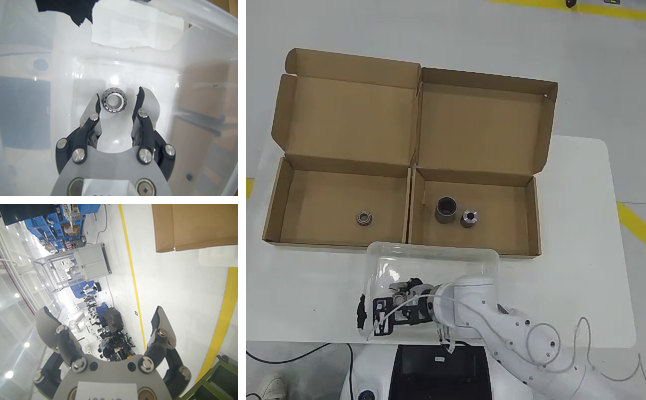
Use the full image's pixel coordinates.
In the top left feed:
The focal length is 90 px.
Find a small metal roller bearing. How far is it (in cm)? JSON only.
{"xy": [114, 102], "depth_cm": 13.1}
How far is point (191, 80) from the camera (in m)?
0.125
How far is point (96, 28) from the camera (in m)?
0.125
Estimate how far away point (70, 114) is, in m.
0.135
